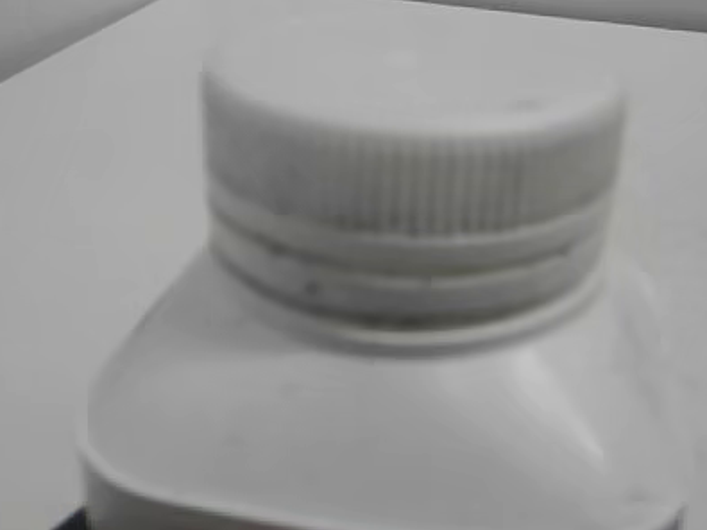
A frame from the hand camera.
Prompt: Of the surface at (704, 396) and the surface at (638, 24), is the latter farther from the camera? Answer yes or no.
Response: yes

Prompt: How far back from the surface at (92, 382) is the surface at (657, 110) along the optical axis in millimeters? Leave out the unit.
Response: 231

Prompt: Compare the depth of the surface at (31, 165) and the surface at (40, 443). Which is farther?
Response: surface at (31, 165)

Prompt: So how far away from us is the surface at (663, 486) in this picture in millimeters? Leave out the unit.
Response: 218

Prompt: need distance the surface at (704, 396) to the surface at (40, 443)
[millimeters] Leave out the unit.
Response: 183

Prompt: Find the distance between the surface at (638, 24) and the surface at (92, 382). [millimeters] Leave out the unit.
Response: 541

